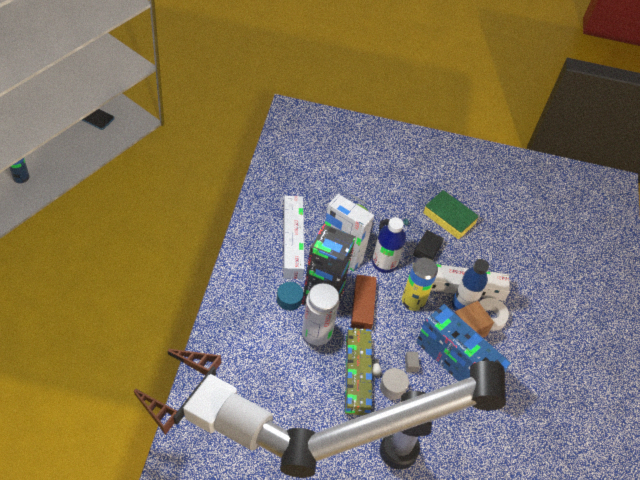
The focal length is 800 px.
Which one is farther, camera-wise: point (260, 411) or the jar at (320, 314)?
jar at (320, 314)
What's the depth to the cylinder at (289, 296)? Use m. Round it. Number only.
1.7
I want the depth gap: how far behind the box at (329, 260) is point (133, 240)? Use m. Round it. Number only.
1.0
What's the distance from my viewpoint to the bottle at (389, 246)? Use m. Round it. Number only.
1.7
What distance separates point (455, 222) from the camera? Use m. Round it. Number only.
1.9
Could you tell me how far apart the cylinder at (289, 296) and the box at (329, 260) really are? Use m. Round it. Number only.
0.2
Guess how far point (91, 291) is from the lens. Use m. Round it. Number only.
2.4
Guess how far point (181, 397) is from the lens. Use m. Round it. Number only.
1.6
